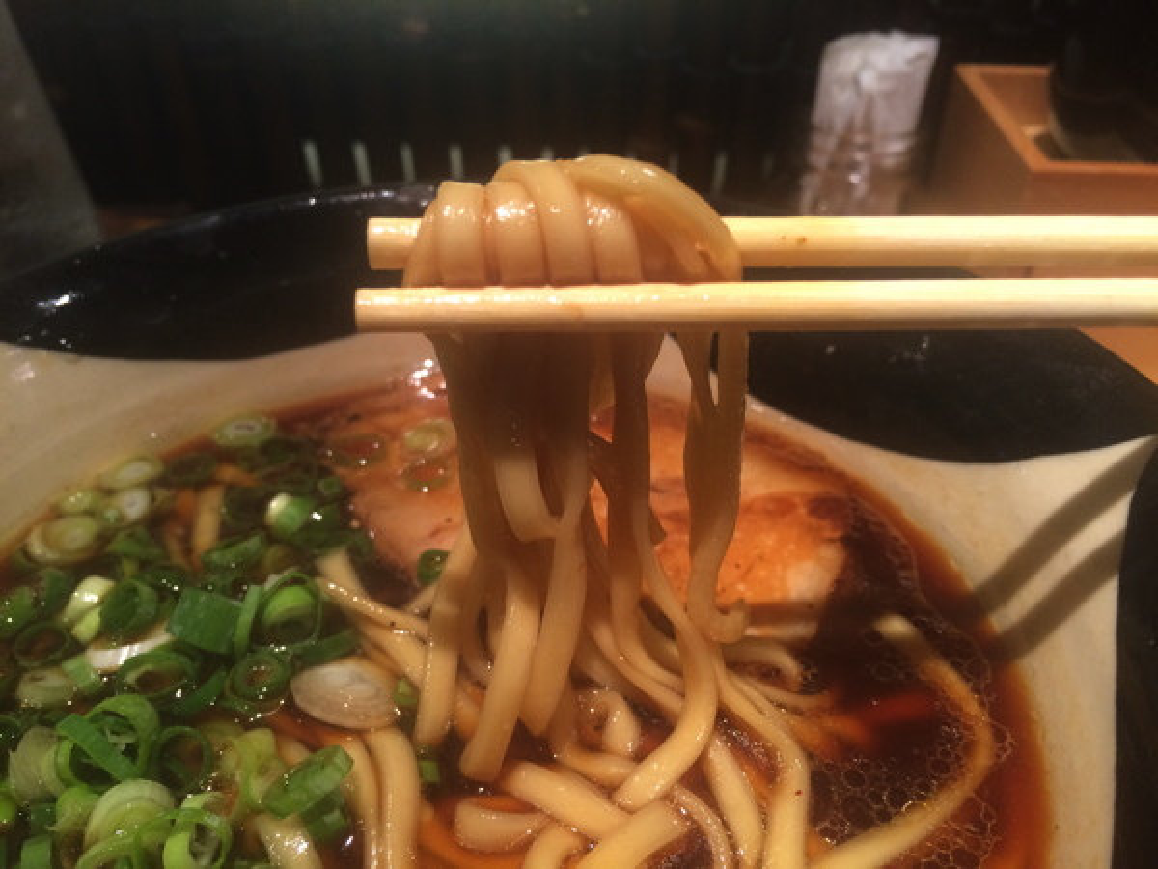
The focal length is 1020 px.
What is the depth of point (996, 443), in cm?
19.0
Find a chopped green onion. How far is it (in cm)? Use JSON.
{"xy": [107, 742], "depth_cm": 15.1}
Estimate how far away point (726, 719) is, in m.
0.165
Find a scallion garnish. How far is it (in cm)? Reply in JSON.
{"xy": [307, 783], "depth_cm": 14.9}
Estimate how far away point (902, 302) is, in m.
0.128
